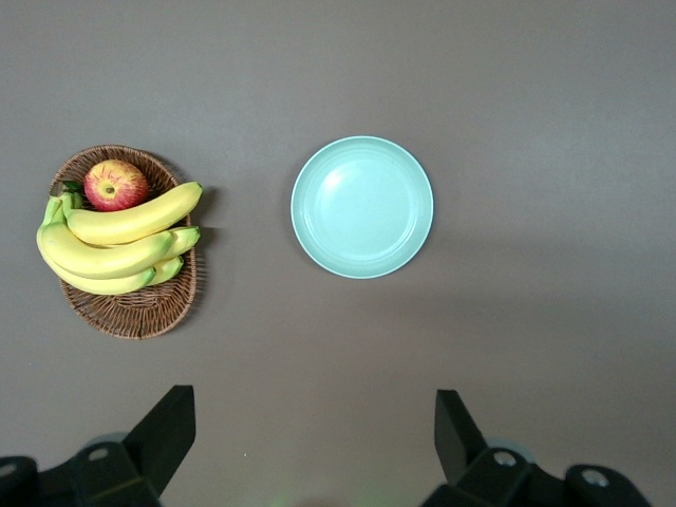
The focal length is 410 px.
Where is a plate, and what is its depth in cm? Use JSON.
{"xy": [362, 203], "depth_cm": 59.0}
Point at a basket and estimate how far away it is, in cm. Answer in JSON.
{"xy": [149, 312], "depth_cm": 61.9}
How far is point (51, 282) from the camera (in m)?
0.623
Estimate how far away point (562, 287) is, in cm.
61.0
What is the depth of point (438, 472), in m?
0.666
